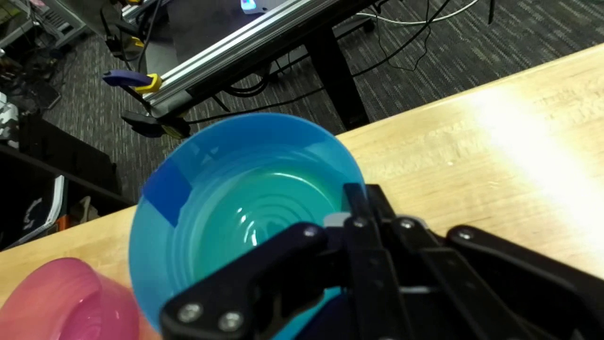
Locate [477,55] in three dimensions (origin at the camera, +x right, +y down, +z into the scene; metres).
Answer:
(0.674, -0.438, 1.332)

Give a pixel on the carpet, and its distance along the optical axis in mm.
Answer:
[528,38], 1284 mm

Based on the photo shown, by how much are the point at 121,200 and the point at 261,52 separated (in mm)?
1254

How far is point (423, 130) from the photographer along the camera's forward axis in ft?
0.817

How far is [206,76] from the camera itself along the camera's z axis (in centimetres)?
52.2

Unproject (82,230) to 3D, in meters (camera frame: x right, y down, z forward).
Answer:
(-0.217, 0.060, 0.343)

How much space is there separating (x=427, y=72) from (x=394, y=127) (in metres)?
1.259

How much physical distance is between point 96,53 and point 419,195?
2958 mm

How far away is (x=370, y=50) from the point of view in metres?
1.542

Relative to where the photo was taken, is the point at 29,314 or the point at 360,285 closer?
the point at 360,285

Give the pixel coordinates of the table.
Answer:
(434, 170)

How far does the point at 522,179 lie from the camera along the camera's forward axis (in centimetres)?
21.2

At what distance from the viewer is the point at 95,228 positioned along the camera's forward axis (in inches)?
13.26

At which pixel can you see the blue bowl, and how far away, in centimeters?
[222,189], 21.5 centimeters

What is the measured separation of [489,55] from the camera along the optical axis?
4.315 ft

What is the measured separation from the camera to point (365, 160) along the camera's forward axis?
25.7 centimetres

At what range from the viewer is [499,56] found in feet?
4.252

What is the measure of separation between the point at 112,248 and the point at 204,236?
16.2cm

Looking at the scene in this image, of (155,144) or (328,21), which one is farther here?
(155,144)

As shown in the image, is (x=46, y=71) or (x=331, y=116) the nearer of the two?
(x=331, y=116)
